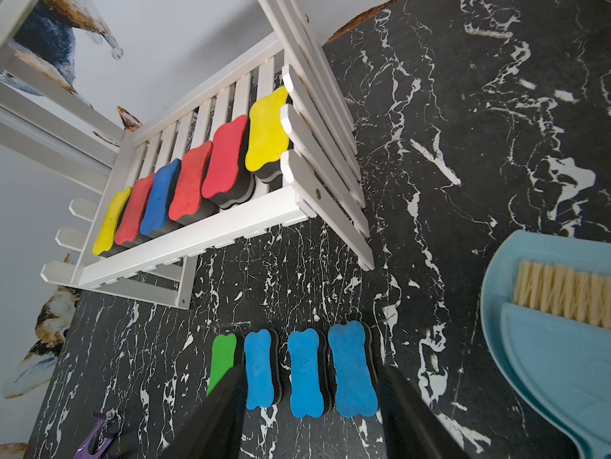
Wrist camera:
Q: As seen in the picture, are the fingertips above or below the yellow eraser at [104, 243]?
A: below
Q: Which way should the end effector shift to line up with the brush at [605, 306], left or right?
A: right
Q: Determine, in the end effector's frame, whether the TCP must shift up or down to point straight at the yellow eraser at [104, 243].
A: down
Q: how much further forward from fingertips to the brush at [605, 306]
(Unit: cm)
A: ~7.3 cm
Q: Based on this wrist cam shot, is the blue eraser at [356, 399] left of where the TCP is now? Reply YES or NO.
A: NO
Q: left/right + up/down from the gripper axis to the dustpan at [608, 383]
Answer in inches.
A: 7.1 in right, then 2.4 in down
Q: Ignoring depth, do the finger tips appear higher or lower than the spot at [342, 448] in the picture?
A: higher
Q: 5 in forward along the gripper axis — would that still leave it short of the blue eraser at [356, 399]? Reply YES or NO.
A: NO
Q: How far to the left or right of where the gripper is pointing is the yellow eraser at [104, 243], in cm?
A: 21.4 cm left
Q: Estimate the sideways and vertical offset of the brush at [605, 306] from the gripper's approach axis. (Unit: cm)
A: 19.7 cm right, then 3.1 cm down
